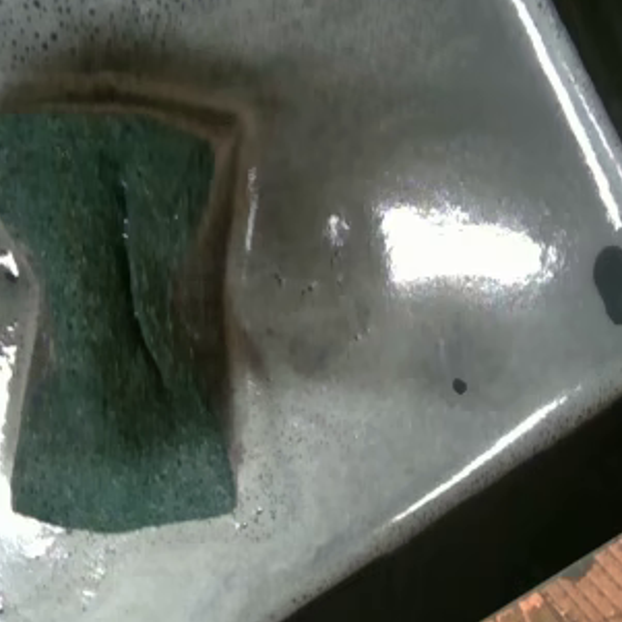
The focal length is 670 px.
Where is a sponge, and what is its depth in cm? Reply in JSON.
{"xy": [96, 176], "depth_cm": 12.4}
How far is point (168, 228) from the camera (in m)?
0.135
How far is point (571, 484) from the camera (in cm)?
17.4
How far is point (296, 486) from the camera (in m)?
0.185
